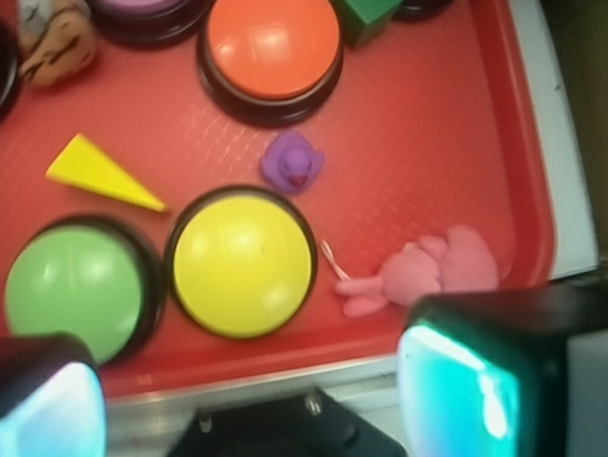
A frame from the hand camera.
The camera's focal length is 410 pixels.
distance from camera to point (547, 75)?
0.282 m.

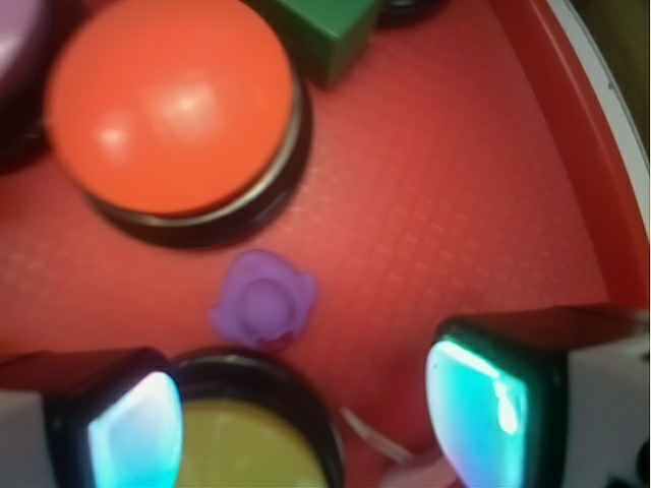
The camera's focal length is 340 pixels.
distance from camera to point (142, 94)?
0.091 m.

